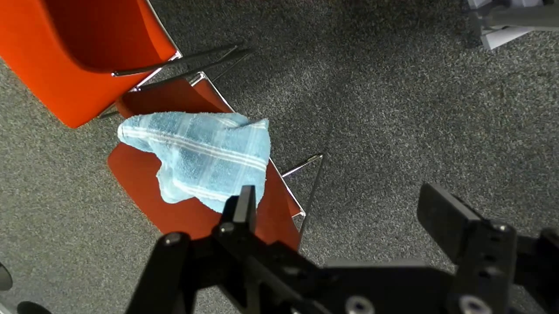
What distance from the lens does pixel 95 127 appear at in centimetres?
136.8

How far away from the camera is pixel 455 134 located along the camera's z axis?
1.054 metres

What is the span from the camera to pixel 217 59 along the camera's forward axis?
1.120 metres

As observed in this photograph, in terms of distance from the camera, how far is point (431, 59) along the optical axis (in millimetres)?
976

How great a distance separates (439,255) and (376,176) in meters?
0.459

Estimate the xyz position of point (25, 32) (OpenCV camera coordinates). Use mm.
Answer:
(-614, -307, 738)

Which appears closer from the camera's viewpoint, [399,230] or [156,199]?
[156,199]

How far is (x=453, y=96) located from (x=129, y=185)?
3.523 ft

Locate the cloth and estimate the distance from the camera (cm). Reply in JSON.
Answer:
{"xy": [205, 148], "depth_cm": 40.4}

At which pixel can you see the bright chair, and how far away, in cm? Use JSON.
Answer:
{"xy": [78, 87], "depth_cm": 77.0}

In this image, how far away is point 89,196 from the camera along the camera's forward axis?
1.556m

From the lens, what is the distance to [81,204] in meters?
1.591

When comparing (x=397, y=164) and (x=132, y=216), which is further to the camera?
(x=132, y=216)

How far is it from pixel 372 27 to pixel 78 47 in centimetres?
85.2

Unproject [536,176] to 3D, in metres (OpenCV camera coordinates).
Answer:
(0.923, 0.072, 1.057)

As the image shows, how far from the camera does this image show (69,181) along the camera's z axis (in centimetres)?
154.2

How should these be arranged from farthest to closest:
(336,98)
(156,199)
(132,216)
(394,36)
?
(132,216), (336,98), (394,36), (156,199)

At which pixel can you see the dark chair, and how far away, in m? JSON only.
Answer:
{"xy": [183, 218], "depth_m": 0.883}

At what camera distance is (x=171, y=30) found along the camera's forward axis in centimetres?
111.4

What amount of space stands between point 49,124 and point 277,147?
110.2 centimetres
